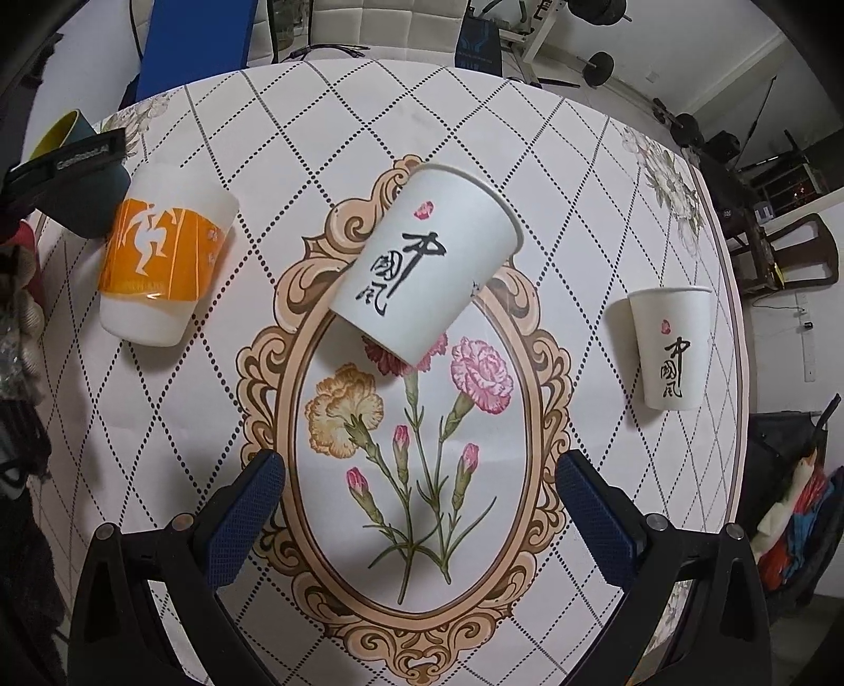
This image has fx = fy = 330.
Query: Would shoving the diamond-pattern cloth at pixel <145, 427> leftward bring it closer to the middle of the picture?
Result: no
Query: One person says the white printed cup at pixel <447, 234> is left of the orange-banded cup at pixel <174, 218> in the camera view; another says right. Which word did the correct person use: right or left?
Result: right
